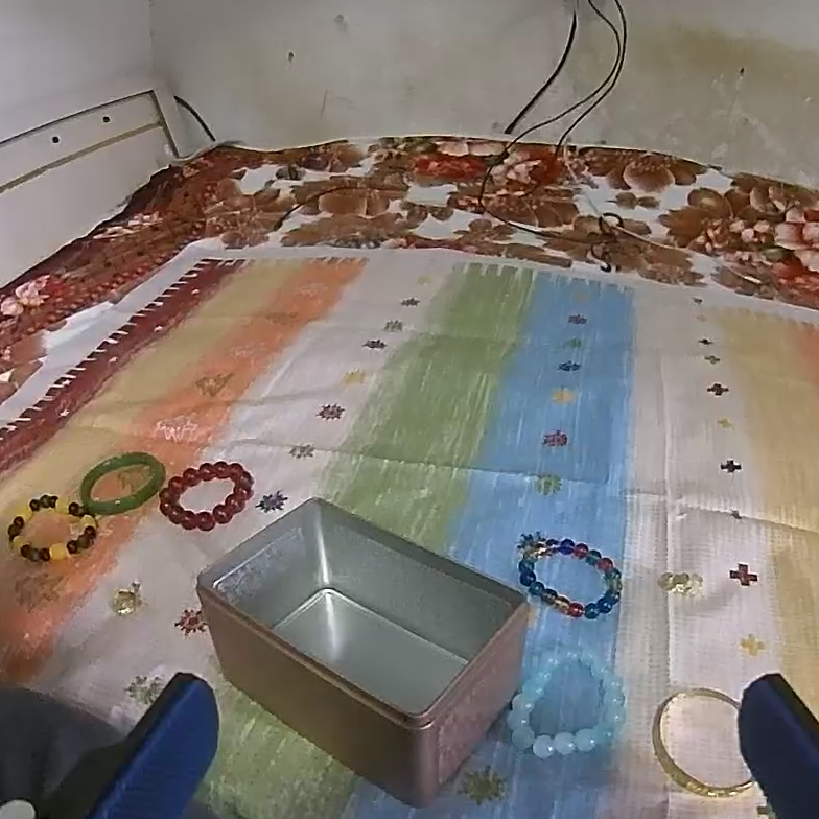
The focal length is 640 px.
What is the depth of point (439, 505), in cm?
45.0
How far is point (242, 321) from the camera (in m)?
0.673
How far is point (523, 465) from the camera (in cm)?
48.4
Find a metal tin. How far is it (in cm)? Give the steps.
Position in the image: (387, 651)
Endpoints: (292, 729), (417, 546)
Size in the image = √((417 - 292)² + (729 - 546)²) = 222 px
Real size ≈ 11.4 cm
Distance = focal length · real size / size in the image = 640 · 11.4 / 222 = 32.9 cm
